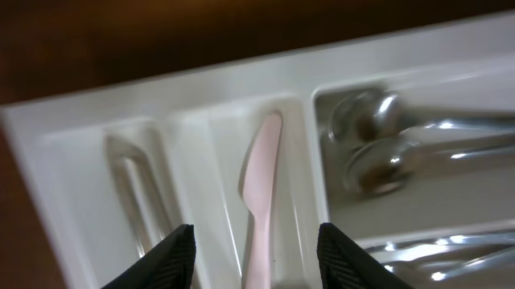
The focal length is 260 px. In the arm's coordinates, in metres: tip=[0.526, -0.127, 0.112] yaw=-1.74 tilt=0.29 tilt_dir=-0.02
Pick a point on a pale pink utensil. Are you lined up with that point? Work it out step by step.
Pale pink utensil: at (258, 185)
Going straight down, the gripper lands at: (263, 165)
Gap right in the picture: about -0.003 m
Gap up in the picture: about -0.017 m
Picture right, in the arm's axes = (cos(yaw), sin(yaw)) = (cos(-1.74), sin(-1.74)) = (-0.168, -0.986)
Picture up, in the arm's axes = (-sin(yaw), cos(yaw)) = (0.986, -0.168)
Move = gap right * picture right + gap up * picture up = -0.003 * (-0.168, -0.986) + (-0.017) * (0.986, -0.168) = (-0.016, 0.006) m
Target = tip + move = (0.526, -0.127) + (-0.016, 0.006) = (0.510, -0.121) m
Distance to move = sqrt((-0.016)^2 + 0.006^2) = 0.017 m
Lined up (within 0.02 m)? 0.017 < 0.02, so yes
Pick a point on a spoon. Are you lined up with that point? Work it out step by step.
Spoon: at (383, 164)
Going straight down, the gripper lands at: (263, 165)
Gap right in the picture: about 0.084 m
Gap up in the picture: about 0.005 m
Picture right, in the arm's axes = (cos(yaw), sin(yaw)) = (cos(-1.74), sin(-1.74)) = (-0.168, -0.986)
Picture up, in the arm's axes = (-sin(yaw), cos(yaw)) = (0.986, -0.168)
Move = gap right * picture right + gap up * picture up = 0.084 * (-0.168, -0.986) + 0.005 * (0.986, -0.168) = (-0.009, -0.084) m
Target = tip + move = (0.526, -0.127) + (-0.009, -0.084) = (0.517, -0.211) m
Distance to move = sqrt((-0.009)^2 + (-0.084)^2) = 0.084 m
Lined up (within 0.02 m)? 0.084 >= 0.02, so no
